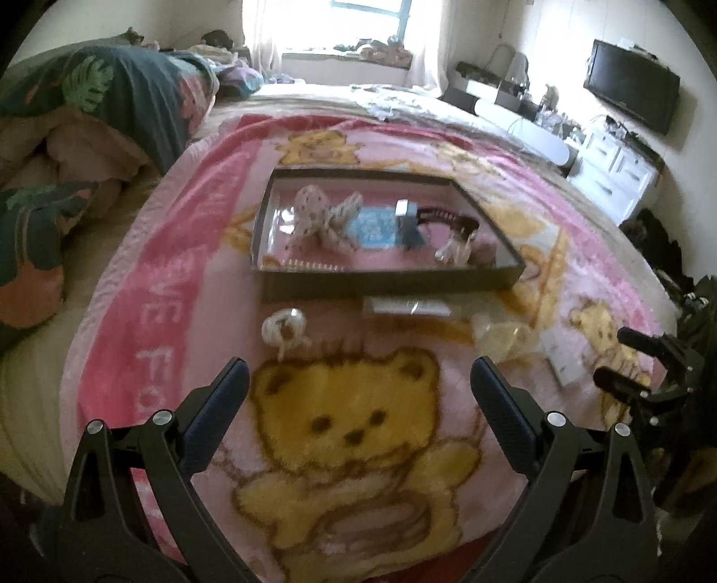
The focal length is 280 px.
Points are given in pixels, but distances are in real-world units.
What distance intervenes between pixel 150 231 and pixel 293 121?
48.2 cm

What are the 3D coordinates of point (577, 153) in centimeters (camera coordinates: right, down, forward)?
(143.9, -86.9, 121.7)

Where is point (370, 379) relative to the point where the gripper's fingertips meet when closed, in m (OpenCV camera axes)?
(0.010, 0.039, 0.078)

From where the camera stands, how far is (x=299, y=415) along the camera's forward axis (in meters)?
0.180

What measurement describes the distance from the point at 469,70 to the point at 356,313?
3.237 m

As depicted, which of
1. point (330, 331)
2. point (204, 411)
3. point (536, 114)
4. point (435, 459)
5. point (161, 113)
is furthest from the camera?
point (536, 114)

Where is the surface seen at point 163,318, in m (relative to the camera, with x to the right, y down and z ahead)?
(-0.188, 0.031, 0.218)

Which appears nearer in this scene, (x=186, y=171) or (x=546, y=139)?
(x=186, y=171)

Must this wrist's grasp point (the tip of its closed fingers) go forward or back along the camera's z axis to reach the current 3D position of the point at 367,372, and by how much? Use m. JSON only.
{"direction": "forward", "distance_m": 0.082}

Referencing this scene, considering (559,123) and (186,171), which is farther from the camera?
(559,123)

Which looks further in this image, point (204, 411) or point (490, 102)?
point (490, 102)

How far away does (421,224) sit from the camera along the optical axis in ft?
1.145

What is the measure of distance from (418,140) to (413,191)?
34.9 centimetres

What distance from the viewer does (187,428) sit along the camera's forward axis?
61 mm

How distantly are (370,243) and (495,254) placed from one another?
158mm

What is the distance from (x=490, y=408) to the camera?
0.289ft

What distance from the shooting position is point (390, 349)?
0.231 meters

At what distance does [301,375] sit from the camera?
0.665 ft

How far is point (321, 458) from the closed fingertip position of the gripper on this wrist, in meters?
0.091

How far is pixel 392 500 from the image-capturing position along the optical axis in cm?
14.8

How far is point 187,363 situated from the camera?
0.193 meters

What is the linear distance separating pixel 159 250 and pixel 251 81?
1.248 m

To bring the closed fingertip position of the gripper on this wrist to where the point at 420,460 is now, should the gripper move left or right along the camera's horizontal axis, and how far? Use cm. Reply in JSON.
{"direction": "right", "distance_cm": 4.5}

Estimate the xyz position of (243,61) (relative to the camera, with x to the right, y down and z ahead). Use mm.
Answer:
(-953, -1866, 1579)

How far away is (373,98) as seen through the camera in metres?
1.134

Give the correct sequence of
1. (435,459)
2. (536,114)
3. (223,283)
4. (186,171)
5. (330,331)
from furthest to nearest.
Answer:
(536,114), (186,171), (223,283), (330,331), (435,459)

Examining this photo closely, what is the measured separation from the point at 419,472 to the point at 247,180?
0.461 meters
